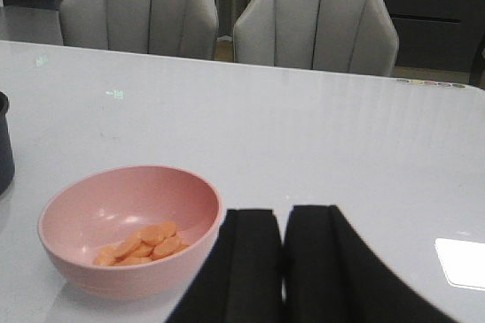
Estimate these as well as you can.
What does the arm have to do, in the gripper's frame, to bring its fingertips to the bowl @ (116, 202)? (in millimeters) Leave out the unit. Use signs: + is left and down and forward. 140, 129, 234
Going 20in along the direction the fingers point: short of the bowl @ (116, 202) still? Nope.
